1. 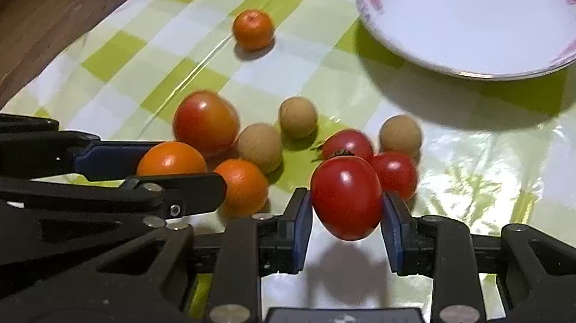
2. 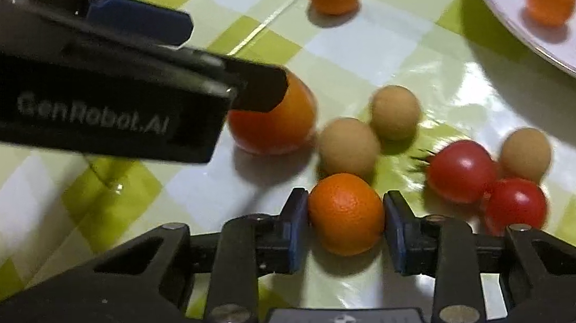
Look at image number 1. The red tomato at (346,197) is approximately 1.0 inches in width.
